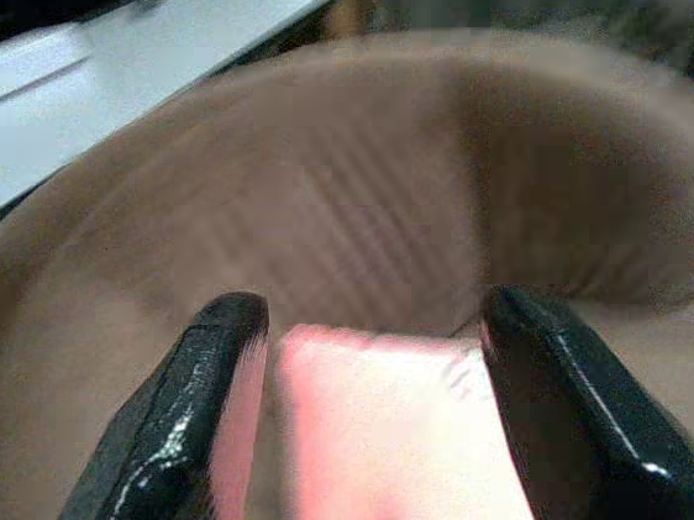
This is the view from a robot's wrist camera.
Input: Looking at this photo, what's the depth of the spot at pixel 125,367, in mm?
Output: 397 millimetres
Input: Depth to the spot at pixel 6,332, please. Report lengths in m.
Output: 0.363 metres
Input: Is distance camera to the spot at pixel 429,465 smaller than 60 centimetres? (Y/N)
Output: Y
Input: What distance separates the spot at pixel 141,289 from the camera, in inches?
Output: 16.9 inches
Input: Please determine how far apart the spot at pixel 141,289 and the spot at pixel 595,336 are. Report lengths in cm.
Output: 41.4 centimetres
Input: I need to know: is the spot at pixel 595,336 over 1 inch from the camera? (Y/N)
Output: Y
